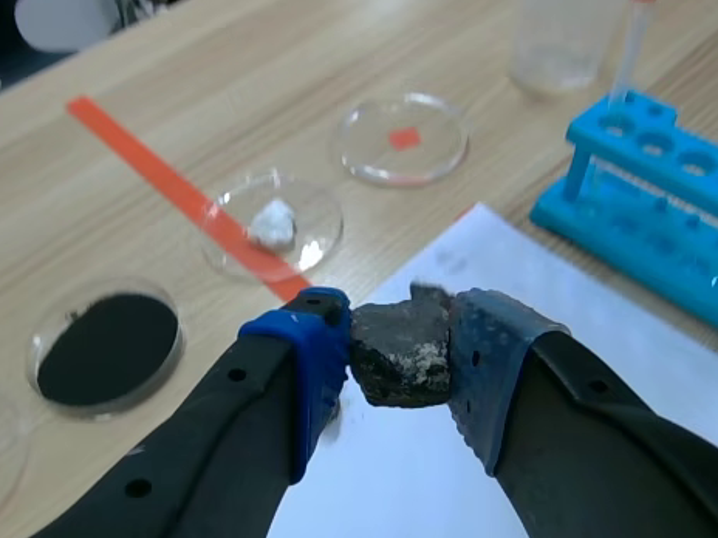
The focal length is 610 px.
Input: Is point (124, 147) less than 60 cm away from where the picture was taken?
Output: Yes.
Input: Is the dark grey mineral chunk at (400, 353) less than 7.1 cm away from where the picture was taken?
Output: No.
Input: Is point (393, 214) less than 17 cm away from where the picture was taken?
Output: No.
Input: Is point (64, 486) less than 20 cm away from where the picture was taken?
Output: No.
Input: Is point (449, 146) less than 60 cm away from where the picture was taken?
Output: Yes.
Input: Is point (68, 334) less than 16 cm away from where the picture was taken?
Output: No.
